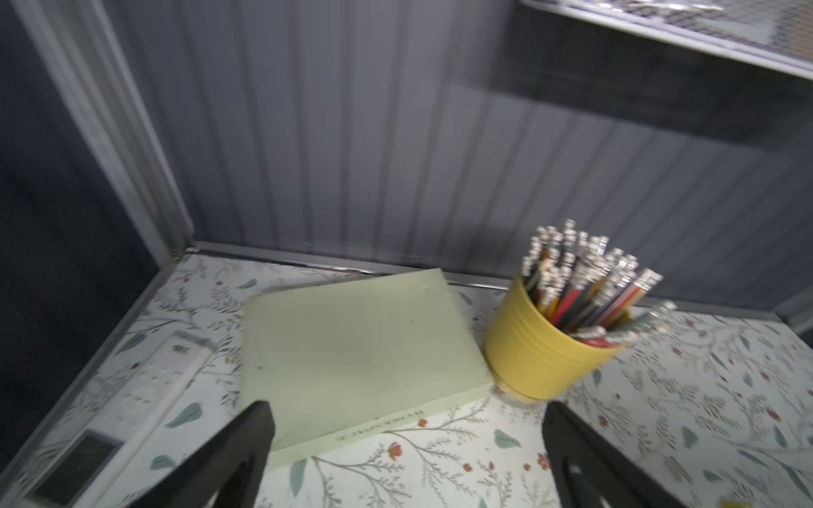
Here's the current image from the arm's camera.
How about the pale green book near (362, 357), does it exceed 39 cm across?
No.
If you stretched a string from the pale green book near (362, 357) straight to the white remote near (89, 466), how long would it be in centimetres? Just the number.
24.8
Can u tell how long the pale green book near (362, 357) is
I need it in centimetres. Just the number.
26.6
